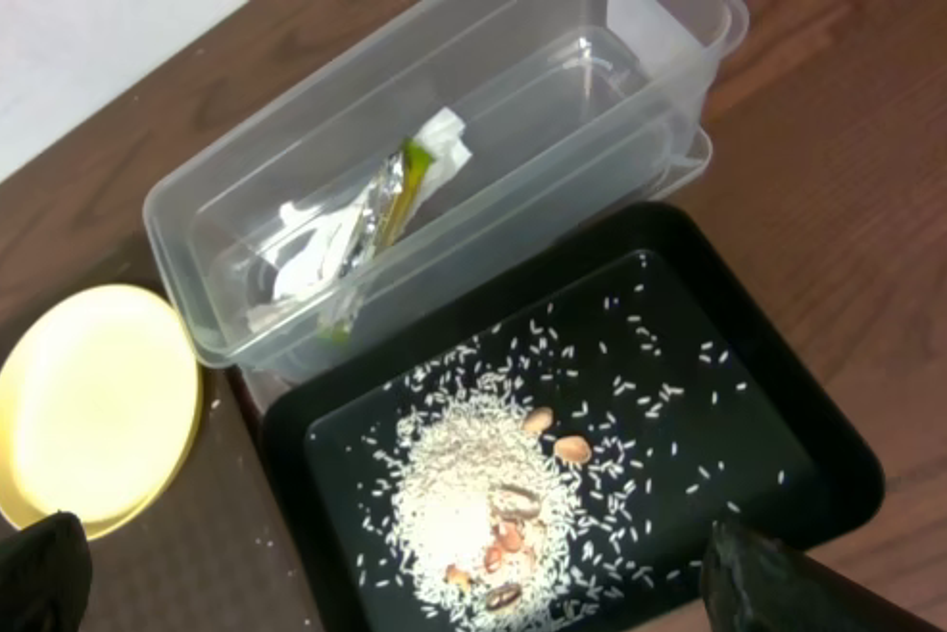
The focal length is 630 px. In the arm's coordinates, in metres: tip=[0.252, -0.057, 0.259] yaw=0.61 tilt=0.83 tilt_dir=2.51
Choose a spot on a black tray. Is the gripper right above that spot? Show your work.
Black tray: pixel (771, 429)
Going straight down, the gripper lands at: (551, 571)
Offset right in the picture: about 0.115 m
Offset up in the picture: about 0.068 m
Picture right, in the arm's axes = (cos(yaw), sin(yaw)) = (cos(0.61), sin(0.61)) = (0.820, 0.573)
Picture up, in the arm's axes = (-sin(yaw), cos(yaw)) = (-0.573, 0.820)
Move = offset right * picture right + offset up * picture up = 0.115 * (0.820, 0.573) + 0.068 * (-0.573, 0.820) = (0.055, 0.122) m
Target = tip + move = (0.252, -0.057) + (0.055, 0.122) = (0.307, 0.065) m
Distance to move = sqrt(0.055^2 + 0.122^2) = 0.134 m
Lined up (within 0.02 m)? 0.134 >= 0.02, so no
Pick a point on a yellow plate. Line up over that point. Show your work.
Yellow plate: pixel (97, 390)
Going straight down, the gripper lands at: (551, 571)
Offset right in the picture: about -0.317 m
Offset up in the picture: about 0.121 m
Picture right, in the arm's axes = (cos(yaw), sin(yaw)) = (cos(0.61), sin(0.61)) = (0.820, 0.573)
Picture up, in the arm's axes = (-sin(yaw), cos(yaw)) = (-0.573, 0.820)
Move = offset right * picture right + offset up * picture up = -0.317 * (0.820, 0.573) + 0.121 * (-0.573, 0.820) = (-0.329, -0.082) m
Target = tip + move = (0.252, -0.057) + (-0.329, -0.082) = (-0.077, -0.139) m
Distance to move = sqrt((-0.329)^2 + (-0.082)^2) = 0.339 m
Lined up before the move (within 0.02 m)? 0.339 >= 0.02, so no
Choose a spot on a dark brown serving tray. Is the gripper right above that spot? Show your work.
Dark brown serving tray: pixel (198, 623)
Going straight down, the gripper lands at: (551, 571)
Offset right in the picture: about -0.214 m
Offset up in the picture: about -0.034 m
Picture right, in the arm's axes = (cos(yaw), sin(yaw)) = (cos(0.61), sin(0.61)) = (0.820, 0.573)
Picture up, in the arm's axes = (-sin(yaw), cos(yaw)) = (-0.573, 0.820)
Move = offset right * picture right + offset up * picture up = -0.214 * (0.820, 0.573) + (-0.034) * (-0.573, 0.820) = (-0.156, -0.151) m
Target = tip + move = (0.252, -0.057) + (-0.156, -0.151) = (0.096, -0.208) m
Distance to move = sqrt((-0.156)^2 + (-0.151)^2) = 0.217 m
Lined up (within 0.02 m)? 0.217 >= 0.02, so no
